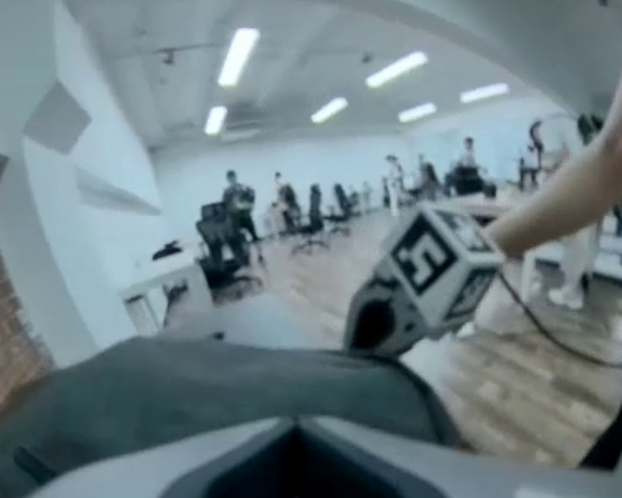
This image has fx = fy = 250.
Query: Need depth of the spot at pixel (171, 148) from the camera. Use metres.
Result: About 4.894 m.
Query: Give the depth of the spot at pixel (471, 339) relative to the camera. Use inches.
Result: Approximately 56.5 in.
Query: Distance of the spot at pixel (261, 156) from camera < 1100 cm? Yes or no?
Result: Yes
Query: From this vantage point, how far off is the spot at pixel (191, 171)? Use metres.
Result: Its depth is about 5.090 m.
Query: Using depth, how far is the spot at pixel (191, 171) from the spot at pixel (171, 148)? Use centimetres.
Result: Best guess: 67.8 cm.
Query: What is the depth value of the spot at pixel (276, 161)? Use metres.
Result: I'd estimate 5.779 m.
